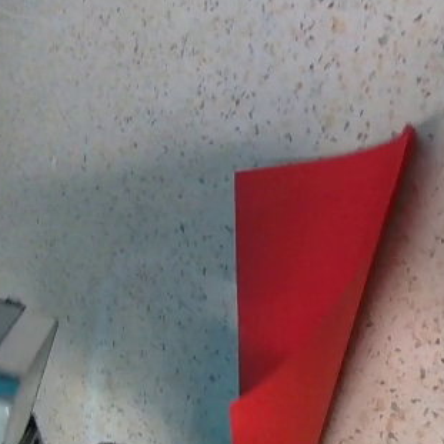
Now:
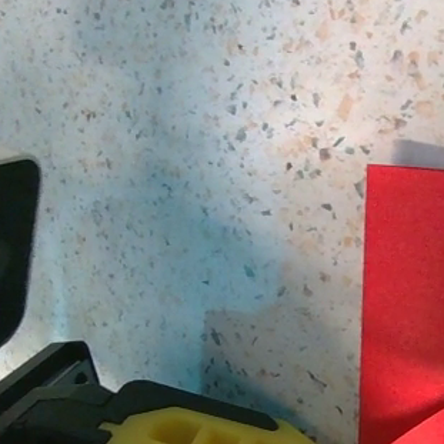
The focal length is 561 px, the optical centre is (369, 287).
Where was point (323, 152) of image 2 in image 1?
[236, 101]
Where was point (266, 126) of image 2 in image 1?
[213, 96]
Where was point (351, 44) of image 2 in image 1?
[249, 46]
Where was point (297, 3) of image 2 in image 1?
[229, 32]
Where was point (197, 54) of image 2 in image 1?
[185, 69]
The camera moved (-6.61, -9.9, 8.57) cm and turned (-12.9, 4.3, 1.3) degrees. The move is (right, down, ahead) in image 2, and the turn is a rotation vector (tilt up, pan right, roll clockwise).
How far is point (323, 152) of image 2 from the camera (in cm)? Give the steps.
Match in image 1: (236, 101)
Lens distortion: small
Corrected for the turn = (236, 101) rotated by (12.9, -4.3, -1.3) degrees = (167, -56)
Parallax in y = -56 − 152 = -208 px
Pixels from centre = -56 − 287 = -343 px
Depth = (focal length × move down − pixels from centre × move ahead) / parallax = (561 × (-9.9) − (-343) × 8.57) / (-208) = (-5553.9 − (-2939.51)) / (-208) = -2614.39 / (-208) = 12.6 cm
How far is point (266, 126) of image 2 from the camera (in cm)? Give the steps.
Match in image 1: (213, 96)
Lens distortion: small
Corrected for the turn = (213, 96) rotated by (12.9, -4.3, -1.3) degrees = (139, -62)
Parallax in y = -62 − 126 = -188 px
Pixels from centre = -62 − 287 = -349 px
Depth = (focal length × move down − pixels from centre × move ahead) / parallax = (561 × (-9.9) − (-349) × 8.57) / (-188) = (-5553.9 − (-2990.93)) / (-188) = -2562.97 / (-188) = 13.6 cm
